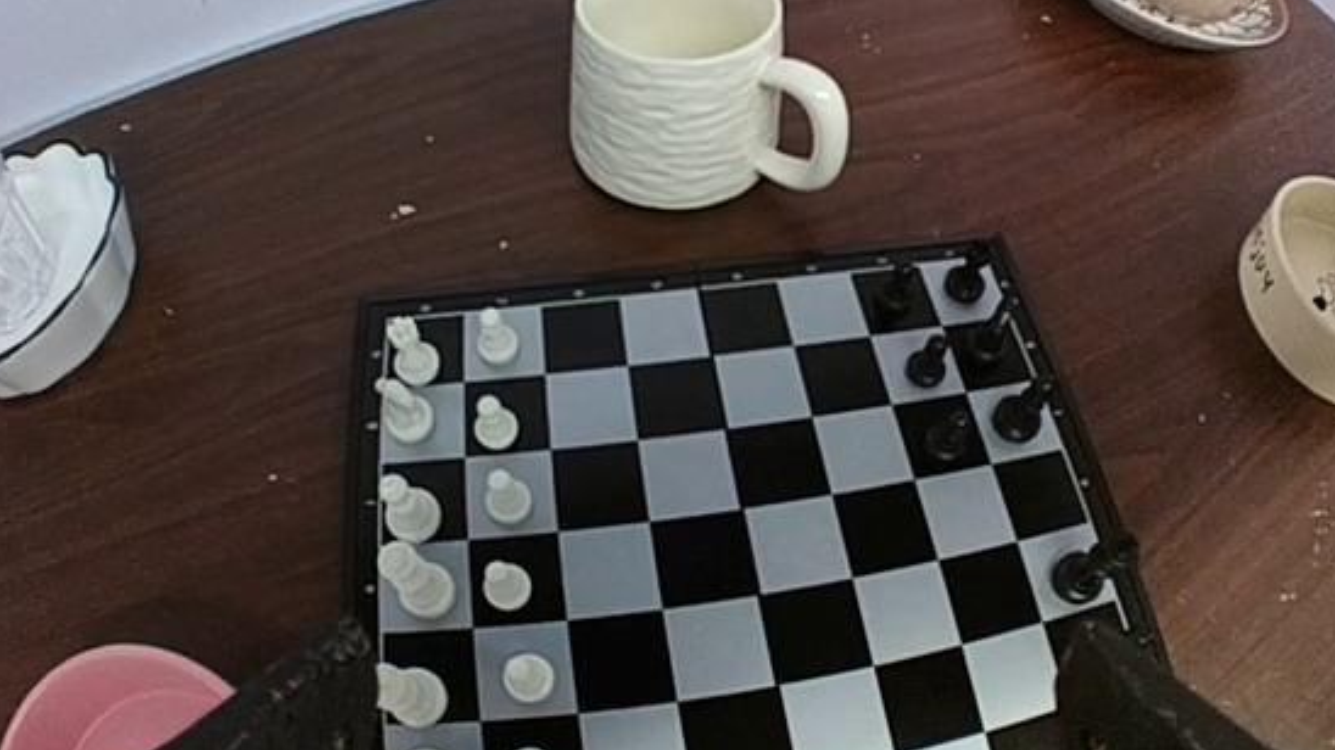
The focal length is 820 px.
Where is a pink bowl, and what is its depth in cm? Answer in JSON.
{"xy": [113, 704], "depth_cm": 20.8}
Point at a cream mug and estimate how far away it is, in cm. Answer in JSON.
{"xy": [680, 74], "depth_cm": 31.8}
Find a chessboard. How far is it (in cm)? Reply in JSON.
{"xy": [795, 534], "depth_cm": 27.0}
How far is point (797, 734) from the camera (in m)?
0.227
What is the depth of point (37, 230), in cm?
31.5
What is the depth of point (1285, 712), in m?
0.236
